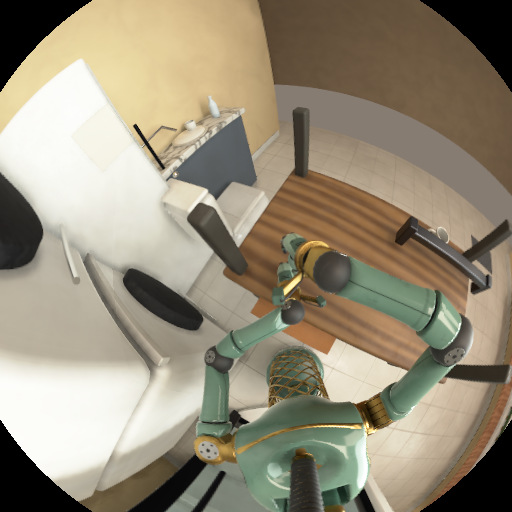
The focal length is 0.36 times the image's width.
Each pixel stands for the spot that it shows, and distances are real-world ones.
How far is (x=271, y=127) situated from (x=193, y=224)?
94.24 inches

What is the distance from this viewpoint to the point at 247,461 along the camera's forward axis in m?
0.178

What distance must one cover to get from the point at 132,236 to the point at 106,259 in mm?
194

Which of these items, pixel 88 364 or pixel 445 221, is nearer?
pixel 88 364

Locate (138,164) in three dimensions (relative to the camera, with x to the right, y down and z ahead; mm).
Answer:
(-564, -440, 676)

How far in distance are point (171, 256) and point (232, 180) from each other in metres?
0.869

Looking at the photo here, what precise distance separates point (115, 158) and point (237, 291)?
49.15 inches

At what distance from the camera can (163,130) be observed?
961 mm

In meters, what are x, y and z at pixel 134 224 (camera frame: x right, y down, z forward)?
(-0.646, -0.168, 0.816)

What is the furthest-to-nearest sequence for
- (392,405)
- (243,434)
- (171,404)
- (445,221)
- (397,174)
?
1. (397,174)
2. (445,221)
3. (171,404)
4. (243,434)
5. (392,405)

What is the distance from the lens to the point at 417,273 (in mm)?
484

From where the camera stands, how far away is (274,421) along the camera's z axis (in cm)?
24.4

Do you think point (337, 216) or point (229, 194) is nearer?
point (337, 216)

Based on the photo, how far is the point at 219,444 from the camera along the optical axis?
0.223 m

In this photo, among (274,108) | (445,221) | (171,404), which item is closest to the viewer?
(171,404)

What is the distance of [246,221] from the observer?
1.380m

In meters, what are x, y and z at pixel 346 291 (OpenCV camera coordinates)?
(0.109, 0.043, 0.199)

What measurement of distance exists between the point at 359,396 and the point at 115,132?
7.110 ft

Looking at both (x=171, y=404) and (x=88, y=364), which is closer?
(x=88, y=364)

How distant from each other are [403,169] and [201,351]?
2881mm

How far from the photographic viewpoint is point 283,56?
8.545ft

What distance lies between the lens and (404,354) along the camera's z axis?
39.4cm

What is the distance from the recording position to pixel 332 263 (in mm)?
204
